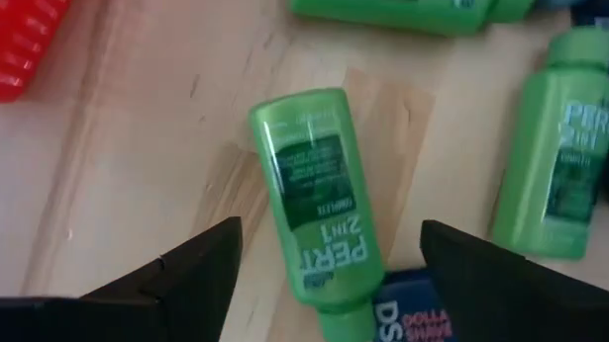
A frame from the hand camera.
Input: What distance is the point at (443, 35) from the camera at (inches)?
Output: 5.8 inches
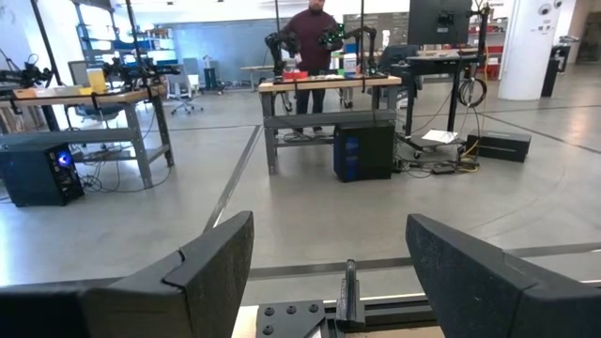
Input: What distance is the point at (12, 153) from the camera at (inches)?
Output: 90.4 inches
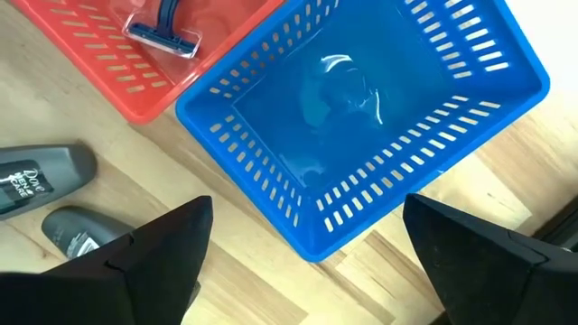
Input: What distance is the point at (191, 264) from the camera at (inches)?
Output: 3.5 inches
